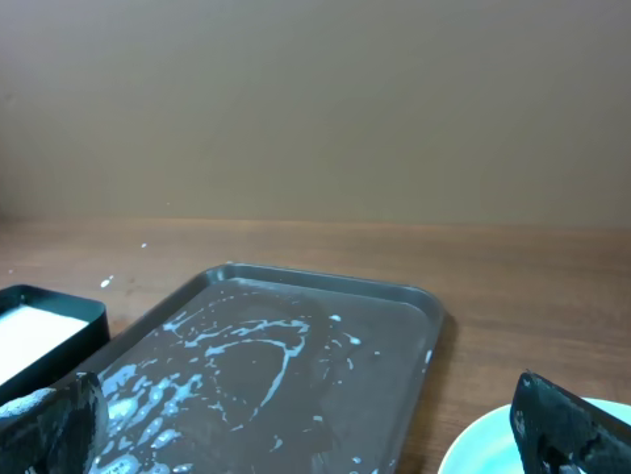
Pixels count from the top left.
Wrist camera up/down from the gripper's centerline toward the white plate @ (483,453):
down
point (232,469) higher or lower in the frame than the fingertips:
lower
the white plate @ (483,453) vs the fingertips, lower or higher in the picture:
lower
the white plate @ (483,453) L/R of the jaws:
right
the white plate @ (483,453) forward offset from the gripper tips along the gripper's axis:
108 mm
